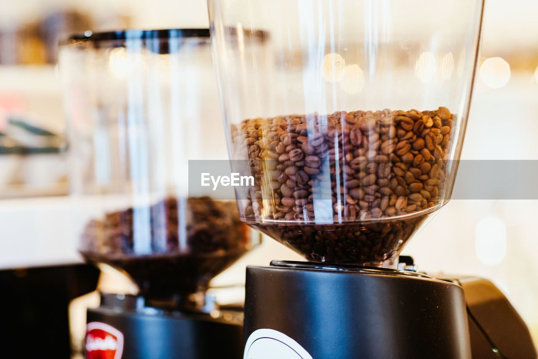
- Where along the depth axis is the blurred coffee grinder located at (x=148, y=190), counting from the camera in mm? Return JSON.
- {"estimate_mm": 680}
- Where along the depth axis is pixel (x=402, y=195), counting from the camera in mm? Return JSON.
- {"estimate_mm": 498}
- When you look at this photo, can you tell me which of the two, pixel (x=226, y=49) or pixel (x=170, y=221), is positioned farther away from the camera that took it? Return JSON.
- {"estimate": "pixel (x=170, y=221)"}
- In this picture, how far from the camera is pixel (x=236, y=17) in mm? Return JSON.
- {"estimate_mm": 537}
